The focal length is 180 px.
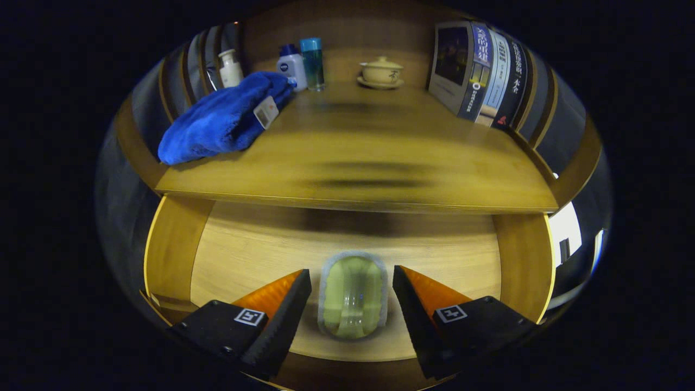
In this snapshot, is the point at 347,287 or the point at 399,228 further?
the point at 399,228

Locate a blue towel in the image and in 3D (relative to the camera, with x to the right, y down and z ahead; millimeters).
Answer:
(222,119), at (-124, -91, 117)

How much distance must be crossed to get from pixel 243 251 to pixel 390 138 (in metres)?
0.260

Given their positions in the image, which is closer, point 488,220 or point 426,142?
point 426,142

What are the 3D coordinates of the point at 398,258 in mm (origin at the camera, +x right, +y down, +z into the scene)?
(59, 83, 213)

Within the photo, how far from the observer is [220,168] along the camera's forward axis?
5.88 inches

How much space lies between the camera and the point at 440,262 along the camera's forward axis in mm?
207

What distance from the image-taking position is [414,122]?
0.187 metres

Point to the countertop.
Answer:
[380,146]

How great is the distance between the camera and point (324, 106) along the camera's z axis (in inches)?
8.67

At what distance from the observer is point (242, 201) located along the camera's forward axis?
133mm

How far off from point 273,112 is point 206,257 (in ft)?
0.920

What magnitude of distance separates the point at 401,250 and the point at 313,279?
0.397 ft

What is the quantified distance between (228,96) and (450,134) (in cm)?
28.7

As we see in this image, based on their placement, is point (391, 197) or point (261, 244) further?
point (261, 244)

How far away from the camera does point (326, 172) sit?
0.453 feet

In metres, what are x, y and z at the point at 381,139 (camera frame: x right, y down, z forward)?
(0.029, -0.072, 0.164)

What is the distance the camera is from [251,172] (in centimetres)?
14.3

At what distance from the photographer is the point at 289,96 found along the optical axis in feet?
0.764
